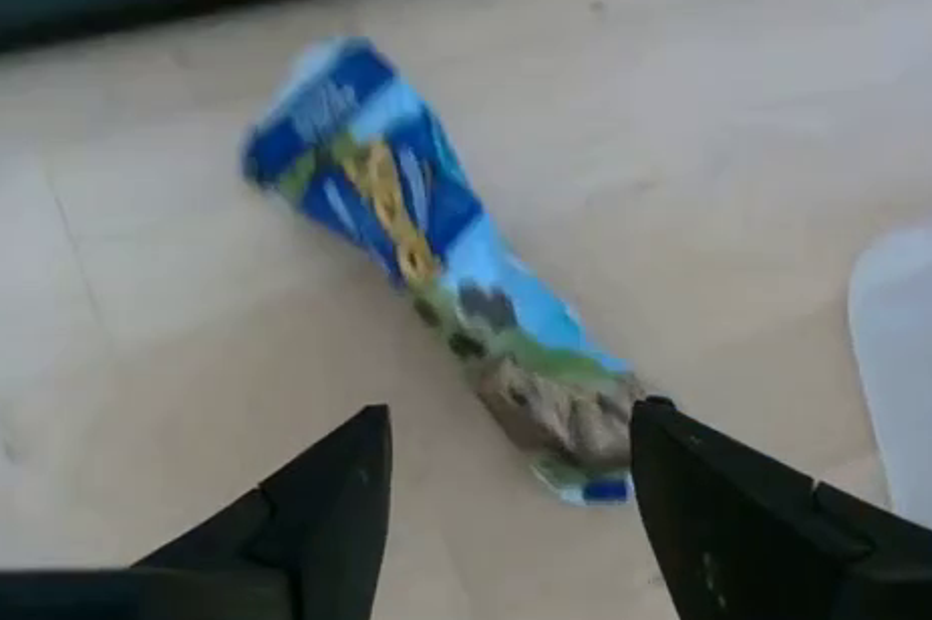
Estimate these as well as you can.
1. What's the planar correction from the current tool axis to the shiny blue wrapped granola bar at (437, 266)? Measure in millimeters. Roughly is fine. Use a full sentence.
Lining up the fingers on the shiny blue wrapped granola bar at (437, 266) means moving them 12mm left and 18mm up.
